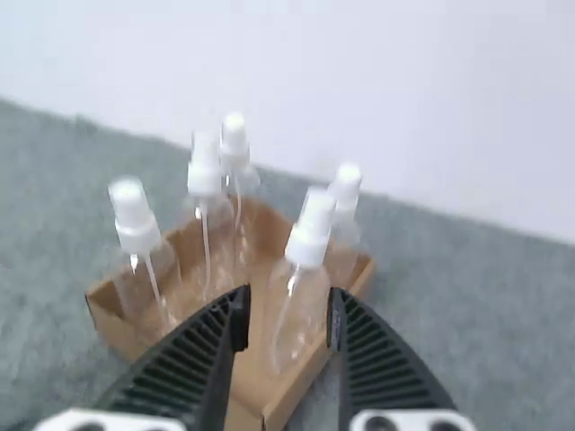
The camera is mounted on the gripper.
The distance separating the surface at (379, 74) and the surface at (243, 32) is roughly 17.9 cm.
The 3D distance between the surface at (490, 242) and the surface at (179, 102) comes to 45.7 cm.
The actual distance between the surface at (554, 208) and the surface at (549, 277) is close to 17.1 cm.
